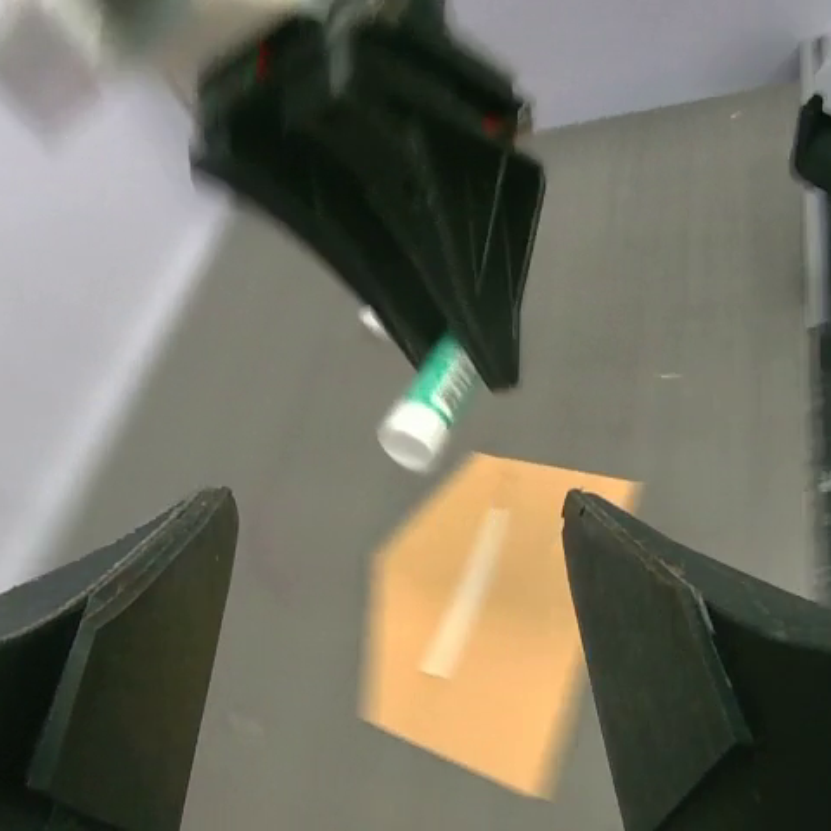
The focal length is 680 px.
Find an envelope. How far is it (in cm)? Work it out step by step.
Location: (482, 650)
Opposite edges: (441, 757), (524, 460)
Apparent size = sqrt((524 - 441)^2 + (757 - 460)^2) = 308 px
True size: about 21.7 cm
Distance = focal length * true size / apparent size = 680 * 21.7 / 308 = 47.9 cm
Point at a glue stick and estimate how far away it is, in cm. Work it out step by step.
Location: (430, 404)
Opposite edges: (395, 462), (466, 355)
Apparent size = sqrt((466 - 395)^2 + (462 - 355)^2) = 128 px
True size: about 4.3 cm
Distance = focal length * true size / apparent size = 680 * 4.3 / 128 = 22.8 cm
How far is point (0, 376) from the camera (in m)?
0.71
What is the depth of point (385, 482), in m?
0.57
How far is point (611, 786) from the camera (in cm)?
38.6
